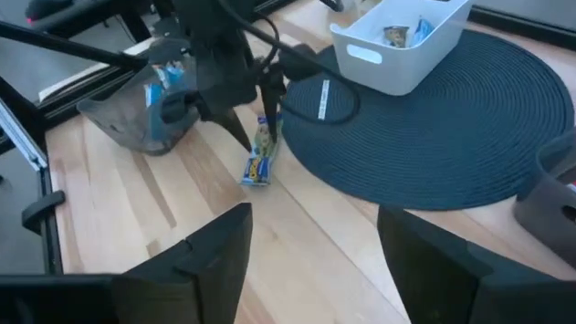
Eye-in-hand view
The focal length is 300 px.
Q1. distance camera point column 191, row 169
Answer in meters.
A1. ~0.43 m

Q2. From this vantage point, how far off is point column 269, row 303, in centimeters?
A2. ~29 cm

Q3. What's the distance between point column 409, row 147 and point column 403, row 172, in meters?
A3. ~0.04 m

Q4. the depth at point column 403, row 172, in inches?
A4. ~14 in

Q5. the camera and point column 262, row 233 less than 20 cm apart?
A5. no

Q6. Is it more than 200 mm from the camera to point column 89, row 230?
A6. yes

